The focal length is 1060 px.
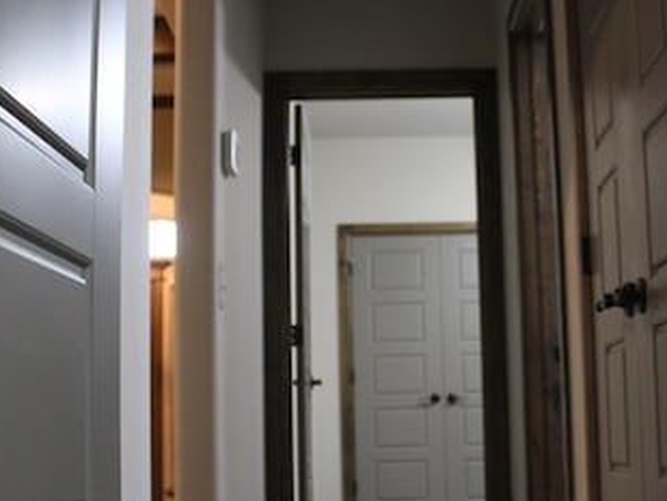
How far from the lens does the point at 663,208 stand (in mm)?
1784

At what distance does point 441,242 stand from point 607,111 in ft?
16.4

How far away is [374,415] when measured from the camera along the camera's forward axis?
23.1 feet

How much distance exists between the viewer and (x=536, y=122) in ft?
12.1

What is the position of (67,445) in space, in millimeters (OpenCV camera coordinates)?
(-307, 227, 1242)

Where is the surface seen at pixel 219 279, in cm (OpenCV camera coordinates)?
(-33, 9, 310)

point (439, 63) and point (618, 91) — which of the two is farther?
point (439, 63)

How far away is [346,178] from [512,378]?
3483 mm

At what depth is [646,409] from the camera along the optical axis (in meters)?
1.96

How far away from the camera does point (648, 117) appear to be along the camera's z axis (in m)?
1.86

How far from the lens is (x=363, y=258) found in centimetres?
723

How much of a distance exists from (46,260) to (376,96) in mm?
3195

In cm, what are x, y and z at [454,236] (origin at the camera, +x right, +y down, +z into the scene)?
(83, -10, 723)

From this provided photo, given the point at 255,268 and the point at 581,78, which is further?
the point at 255,268

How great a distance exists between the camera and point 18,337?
3.59 feet

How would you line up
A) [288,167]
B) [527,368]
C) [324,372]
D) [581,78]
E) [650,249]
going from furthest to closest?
[324,372]
[288,167]
[527,368]
[581,78]
[650,249]

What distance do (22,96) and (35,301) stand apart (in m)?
0.22

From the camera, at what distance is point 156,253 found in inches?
281

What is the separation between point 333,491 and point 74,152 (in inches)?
232

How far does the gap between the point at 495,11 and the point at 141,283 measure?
8.76 feet

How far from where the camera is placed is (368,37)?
4.35 meters

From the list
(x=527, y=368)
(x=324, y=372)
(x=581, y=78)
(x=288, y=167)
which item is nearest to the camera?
(x=581, y=78)

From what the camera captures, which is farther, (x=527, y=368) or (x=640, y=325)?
(x=527, y=368)
